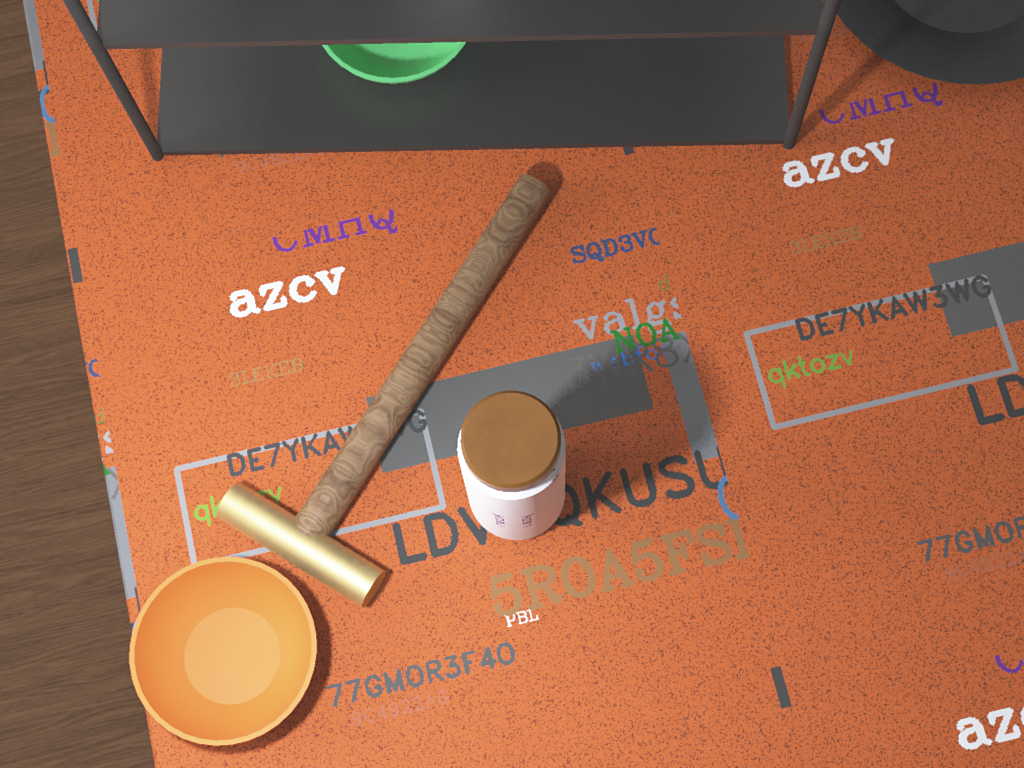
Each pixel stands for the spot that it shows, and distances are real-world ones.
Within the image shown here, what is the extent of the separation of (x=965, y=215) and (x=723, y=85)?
0.185m

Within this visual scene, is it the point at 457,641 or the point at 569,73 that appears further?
the point at 569,73

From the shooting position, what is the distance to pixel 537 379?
1.089m

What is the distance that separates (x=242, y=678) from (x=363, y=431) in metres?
0.171

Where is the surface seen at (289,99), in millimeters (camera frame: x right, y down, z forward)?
(-153, -196, 1145)

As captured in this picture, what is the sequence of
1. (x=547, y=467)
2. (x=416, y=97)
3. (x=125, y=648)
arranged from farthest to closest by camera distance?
(x=125, y=648) > (x=416, y=97) > (x=547, y=467)

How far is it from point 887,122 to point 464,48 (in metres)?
0.294

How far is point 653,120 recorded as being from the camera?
113.2cm

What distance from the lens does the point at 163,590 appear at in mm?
1024

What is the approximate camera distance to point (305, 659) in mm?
1018

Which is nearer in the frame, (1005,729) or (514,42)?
(1005,729)

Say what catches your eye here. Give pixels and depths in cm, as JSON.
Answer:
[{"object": "jar", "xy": [513, 464], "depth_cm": 92.5}, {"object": "hammer", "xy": [383, 417], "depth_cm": 105.8}]

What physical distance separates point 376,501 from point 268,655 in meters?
0.118

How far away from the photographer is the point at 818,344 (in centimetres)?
109.0

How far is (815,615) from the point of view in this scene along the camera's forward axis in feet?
3.412

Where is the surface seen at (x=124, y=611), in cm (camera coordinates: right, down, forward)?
(-39.2, 23.0, 168.4)

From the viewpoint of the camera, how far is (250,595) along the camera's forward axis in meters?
1.044

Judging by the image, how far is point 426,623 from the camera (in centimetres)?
104.5
